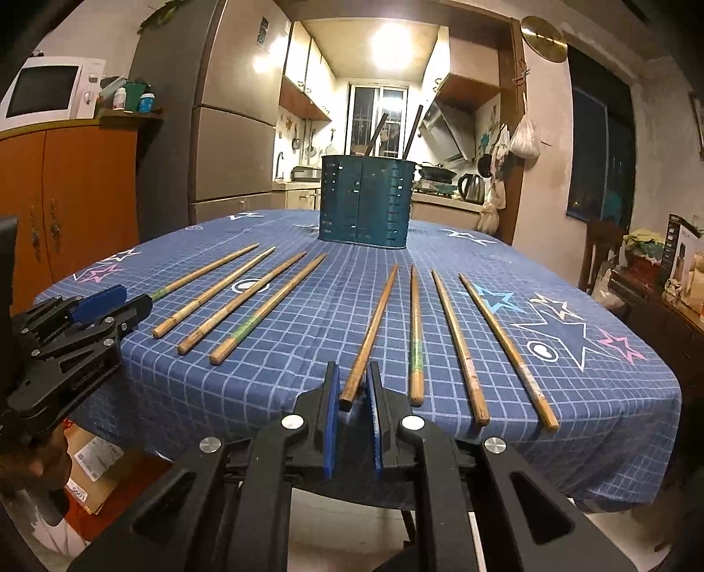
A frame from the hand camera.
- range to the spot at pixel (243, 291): 22.9 centimetres
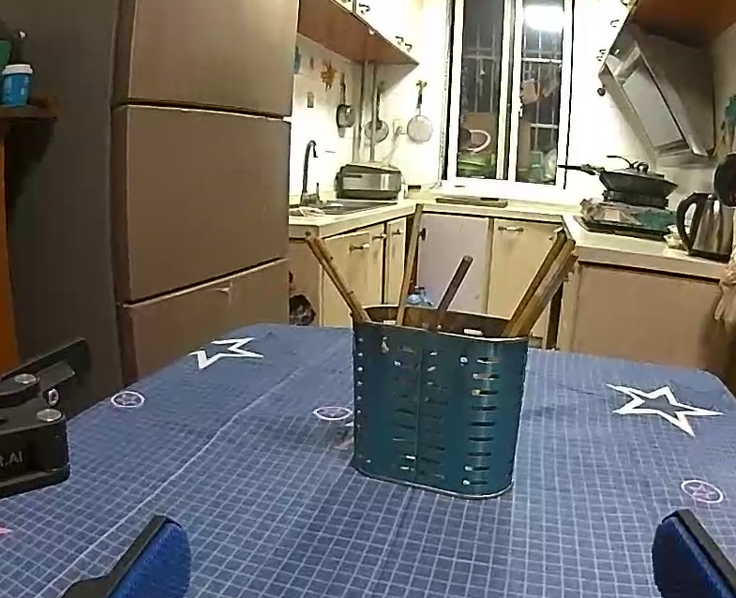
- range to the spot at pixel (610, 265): 158.1 centimetres
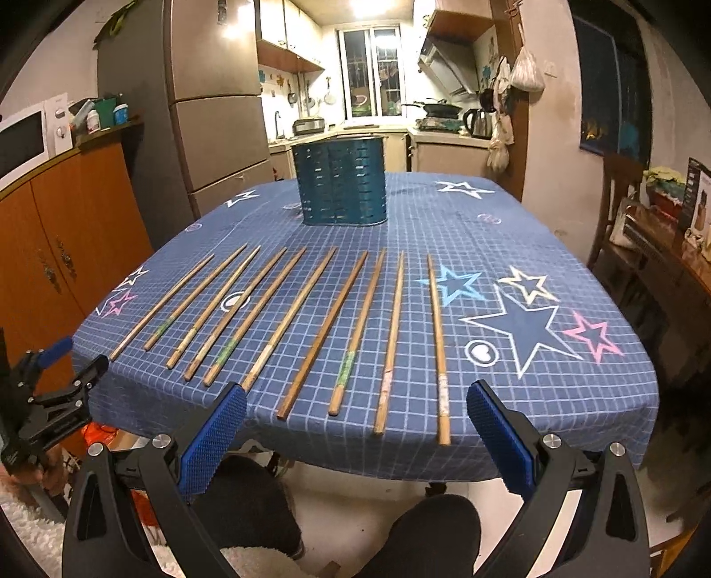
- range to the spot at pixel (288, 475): 77.0 centimetres
